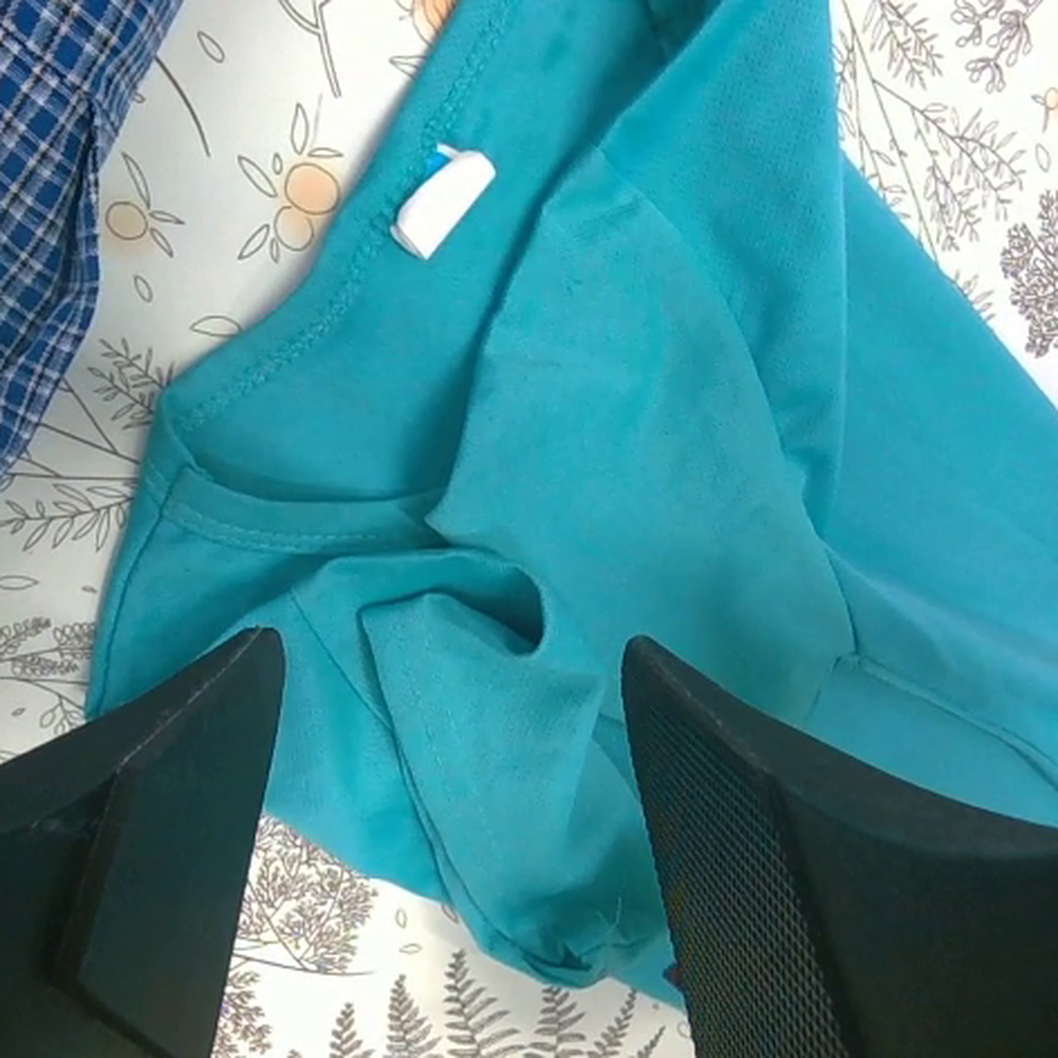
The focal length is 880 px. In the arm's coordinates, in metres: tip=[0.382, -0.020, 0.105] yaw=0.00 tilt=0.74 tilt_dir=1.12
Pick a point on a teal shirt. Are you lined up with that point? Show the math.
Teal shirt: pixel (678, 402)
Where the gripper would land if it went straight down: (340, 558)
Offset right in the picture ~ 0.095 m
Offset up in the picture ~ 0.035 m
Picture right, in the arm's axes = (cos(yaw), sin(yaw)) = (cos(0.00), sin(0.00)) = (1.000, 0.000)
Picture up, in the arm's axes = (-sin(yaw), cos(yaw)) = (0.000, 1.000)
Move = offset right * picture right + offset up * picture up = 0.095 * (1.000, 0.000) + 0.035 * (0.000, 1.000) = (0.095, 0.035) m
Goal = tip + move = (0.382, -0.020) + (0.095, 0.035) = (0.477, 0.015) m
Distance to move = sqrt(0.095**2 + 0.035**2) = 0.101 m
Lined up (within 0.02 m)? 0.101 >= 0.02, so no
